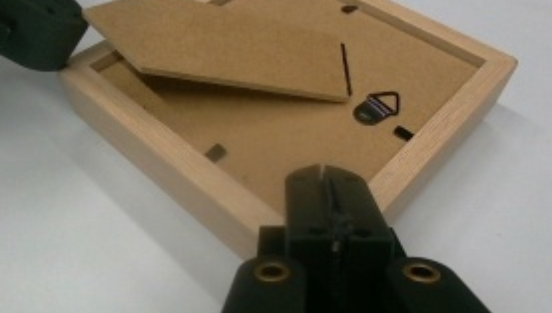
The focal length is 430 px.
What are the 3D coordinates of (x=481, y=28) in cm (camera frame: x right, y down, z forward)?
(10.7, -6.6, 22.8)

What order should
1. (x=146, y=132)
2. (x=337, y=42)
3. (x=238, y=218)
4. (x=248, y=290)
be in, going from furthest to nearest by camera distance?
(x=337, y=42)
(x=146, y=132)
(x=238, y=218)
(x=248, y=290)

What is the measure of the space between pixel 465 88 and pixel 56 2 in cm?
13.9

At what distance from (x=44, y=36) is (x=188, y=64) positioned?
48 mm

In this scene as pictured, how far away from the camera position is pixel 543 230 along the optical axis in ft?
0.49

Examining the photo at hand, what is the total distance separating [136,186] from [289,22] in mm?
89

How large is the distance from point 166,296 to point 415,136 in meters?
0.09

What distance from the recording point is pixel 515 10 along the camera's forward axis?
0.787 ft

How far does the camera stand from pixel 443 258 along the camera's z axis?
14.2 cm

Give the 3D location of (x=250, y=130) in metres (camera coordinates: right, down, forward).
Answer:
(-0.008, -0.008, 0.141)

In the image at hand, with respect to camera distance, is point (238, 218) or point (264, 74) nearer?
point (238, 218)

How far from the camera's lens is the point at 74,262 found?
13.9 cm

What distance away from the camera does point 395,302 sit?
6.5 cm

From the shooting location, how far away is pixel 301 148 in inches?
5.38

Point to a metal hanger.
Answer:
(373, 106)

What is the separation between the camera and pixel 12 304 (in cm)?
12.9

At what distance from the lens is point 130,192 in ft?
0.52

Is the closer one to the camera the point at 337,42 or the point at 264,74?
the point at 264,74
